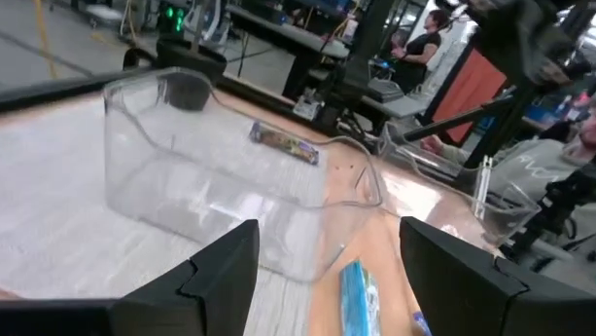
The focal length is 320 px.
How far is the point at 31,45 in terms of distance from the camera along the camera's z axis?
267.6cm

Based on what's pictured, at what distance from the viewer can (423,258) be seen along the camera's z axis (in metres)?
0.089

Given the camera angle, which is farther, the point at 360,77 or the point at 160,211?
the point at 360,77

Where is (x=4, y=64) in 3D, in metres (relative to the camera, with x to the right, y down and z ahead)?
(-2.096, -0.736, 2.237)

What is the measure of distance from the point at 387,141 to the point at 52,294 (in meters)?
0.449

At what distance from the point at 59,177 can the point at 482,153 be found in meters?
0.788

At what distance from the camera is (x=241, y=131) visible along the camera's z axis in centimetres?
56.8

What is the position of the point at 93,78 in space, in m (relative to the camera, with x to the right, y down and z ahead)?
(-0.321, -0.140, 0.491)

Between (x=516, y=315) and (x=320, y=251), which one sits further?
(x=320, y=251)

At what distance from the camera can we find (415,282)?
9.4 cm

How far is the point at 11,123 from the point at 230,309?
412 mm

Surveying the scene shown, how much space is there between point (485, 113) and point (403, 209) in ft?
1.153

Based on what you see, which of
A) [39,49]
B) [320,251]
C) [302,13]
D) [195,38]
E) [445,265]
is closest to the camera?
[445,265]

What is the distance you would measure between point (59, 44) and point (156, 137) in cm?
339.9

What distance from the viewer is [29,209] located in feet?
0.861

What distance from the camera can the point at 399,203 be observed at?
1.697 feet

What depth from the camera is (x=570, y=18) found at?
60.9 centimetres

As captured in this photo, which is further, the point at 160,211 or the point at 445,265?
the point at 160,211

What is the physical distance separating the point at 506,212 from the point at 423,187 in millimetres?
132

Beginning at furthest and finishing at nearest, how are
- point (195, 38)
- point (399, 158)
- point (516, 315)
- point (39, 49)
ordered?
point (39, 49) → point (195, 38) → point (399, 158) → point (516, 315)

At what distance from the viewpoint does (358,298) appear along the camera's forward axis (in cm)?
29.2

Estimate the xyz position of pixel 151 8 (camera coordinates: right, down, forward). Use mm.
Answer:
(-2028, -2203, 4339)

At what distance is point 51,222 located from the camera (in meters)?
0.260
